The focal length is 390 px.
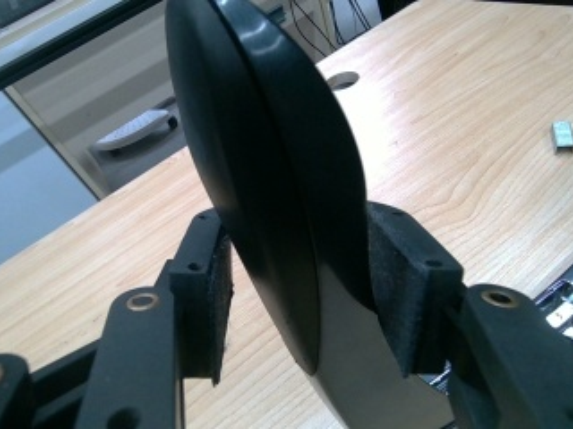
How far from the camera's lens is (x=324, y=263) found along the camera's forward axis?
0.079m

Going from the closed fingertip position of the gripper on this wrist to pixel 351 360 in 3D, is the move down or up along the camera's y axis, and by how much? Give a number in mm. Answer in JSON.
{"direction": "down", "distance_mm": 27}

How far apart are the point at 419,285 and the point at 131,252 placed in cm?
40.9

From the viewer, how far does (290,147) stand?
0.069 meters

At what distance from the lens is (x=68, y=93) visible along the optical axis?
127.9 centimetres

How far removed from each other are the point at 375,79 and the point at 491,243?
30.7 cm

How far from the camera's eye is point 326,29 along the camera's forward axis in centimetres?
165.3

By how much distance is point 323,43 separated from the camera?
1.684 metres

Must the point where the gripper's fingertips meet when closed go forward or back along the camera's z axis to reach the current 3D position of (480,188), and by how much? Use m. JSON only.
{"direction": "forward", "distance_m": 0.236}

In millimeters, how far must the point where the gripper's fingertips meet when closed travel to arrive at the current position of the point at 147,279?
319

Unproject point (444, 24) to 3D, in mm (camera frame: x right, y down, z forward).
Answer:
(230, -278, 580)

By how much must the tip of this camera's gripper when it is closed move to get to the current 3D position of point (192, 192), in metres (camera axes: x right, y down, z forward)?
(-0.118, -0.035, 0.363)

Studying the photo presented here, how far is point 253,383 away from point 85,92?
1355 mm

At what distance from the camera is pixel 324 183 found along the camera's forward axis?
0.239 ft

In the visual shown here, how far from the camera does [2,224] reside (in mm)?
1253

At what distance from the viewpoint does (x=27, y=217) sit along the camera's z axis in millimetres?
1296

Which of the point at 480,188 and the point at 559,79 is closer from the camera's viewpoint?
the point at 480,188

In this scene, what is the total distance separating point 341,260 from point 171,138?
6.252 ft

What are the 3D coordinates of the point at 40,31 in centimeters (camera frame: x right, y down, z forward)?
(-72.8, -54.4, 109.2)

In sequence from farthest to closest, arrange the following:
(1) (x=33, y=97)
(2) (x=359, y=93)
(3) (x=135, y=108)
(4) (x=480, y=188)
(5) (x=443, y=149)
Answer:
(3) (x=135, y=108) → (1) (x=33, y=97) → (2) (x=359, y=93) → (5) (x=443, y=149) → (4) (x=480, y=188)

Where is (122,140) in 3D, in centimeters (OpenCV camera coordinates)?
(-80.8, -36.6, 185.9)

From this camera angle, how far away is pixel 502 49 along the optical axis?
489mm

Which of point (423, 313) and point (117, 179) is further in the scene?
point (117, 179)

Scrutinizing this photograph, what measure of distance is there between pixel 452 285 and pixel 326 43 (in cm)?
178.7

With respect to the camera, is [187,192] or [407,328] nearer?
[407,328]

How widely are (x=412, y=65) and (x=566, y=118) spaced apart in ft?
0.688

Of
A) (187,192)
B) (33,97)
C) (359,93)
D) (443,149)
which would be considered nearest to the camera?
(443,149)
